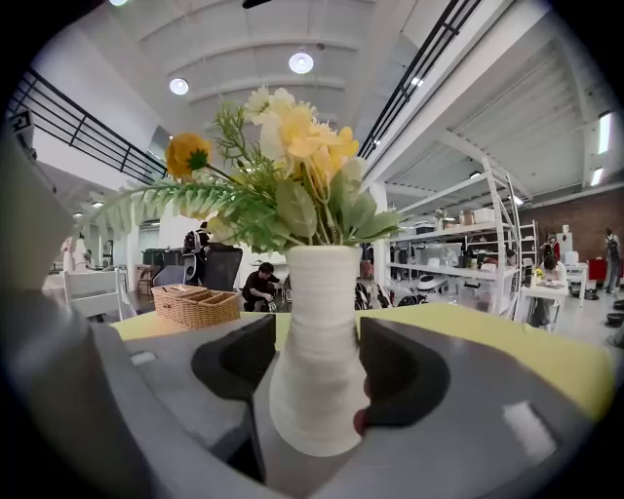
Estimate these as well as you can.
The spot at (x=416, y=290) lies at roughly one hundred seventy-eight centimetres from the camera.
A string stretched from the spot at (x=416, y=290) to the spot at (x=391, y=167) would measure two hundred centimetres.
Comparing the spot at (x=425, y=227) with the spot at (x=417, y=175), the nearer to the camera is the spot at (x=425, y=227).
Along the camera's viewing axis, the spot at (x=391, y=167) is two hundred fifteen centimetres out.
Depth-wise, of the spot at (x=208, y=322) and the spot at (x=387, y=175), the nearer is the spot at (x=208, y=322).
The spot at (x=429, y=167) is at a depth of two hundred thirty-nine centimetres.
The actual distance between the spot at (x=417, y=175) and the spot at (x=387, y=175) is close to one hundred seven centimetres.
